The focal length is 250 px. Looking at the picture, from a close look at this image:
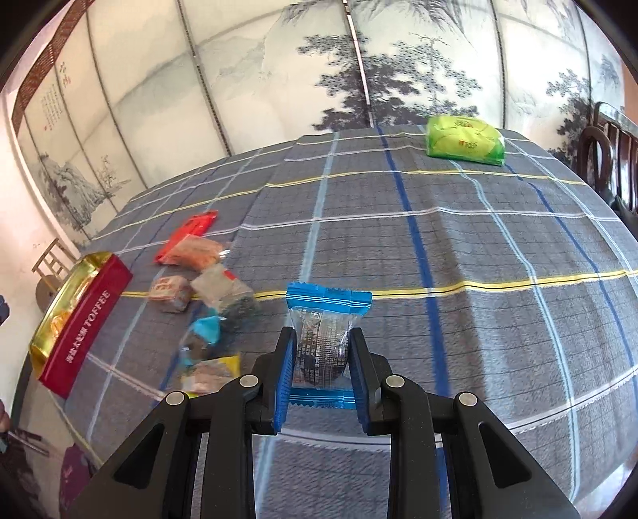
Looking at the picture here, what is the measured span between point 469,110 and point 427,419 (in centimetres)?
87.3

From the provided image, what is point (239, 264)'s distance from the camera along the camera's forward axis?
9.94 inches

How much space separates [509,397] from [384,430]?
0.367ft

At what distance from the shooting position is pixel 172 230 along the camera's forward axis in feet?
1.20

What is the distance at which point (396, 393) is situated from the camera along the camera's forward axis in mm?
68

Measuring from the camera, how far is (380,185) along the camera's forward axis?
1.009 feet

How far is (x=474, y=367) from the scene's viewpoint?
126 mm

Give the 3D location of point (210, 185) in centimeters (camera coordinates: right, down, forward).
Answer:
(-23.9, -18.9, 47.9)

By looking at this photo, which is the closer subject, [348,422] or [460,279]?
[348,422]

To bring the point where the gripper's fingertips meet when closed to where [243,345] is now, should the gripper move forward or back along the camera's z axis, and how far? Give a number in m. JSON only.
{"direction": "forward", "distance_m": 0.051}

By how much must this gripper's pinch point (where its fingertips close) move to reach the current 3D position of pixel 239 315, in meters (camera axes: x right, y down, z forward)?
(-0.065, -0.001, 0.059)

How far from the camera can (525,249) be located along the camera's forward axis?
0.18 metres

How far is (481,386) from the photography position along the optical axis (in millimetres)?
116

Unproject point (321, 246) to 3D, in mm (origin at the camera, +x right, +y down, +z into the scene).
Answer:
(1, -24, 244)

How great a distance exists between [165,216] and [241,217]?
0.775 ft

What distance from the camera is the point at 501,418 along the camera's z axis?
97 mm

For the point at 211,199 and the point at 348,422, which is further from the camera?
the point at 211,199

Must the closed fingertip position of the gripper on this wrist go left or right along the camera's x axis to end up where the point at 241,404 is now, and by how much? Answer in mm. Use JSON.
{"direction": "left", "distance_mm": 25}

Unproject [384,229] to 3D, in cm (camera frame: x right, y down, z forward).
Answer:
(6.6, -4.2, 24.0)

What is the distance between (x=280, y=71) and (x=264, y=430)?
0.80m

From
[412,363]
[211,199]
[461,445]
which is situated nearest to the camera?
[461,445]

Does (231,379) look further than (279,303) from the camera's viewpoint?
No

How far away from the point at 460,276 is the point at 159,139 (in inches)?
41.84

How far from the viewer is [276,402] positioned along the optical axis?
7.1cm

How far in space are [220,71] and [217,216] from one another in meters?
0.60

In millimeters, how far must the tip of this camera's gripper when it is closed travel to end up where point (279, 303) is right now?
82

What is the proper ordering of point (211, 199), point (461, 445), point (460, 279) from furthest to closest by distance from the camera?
point (211, 199)
point (460, 279)
point (461, 445)
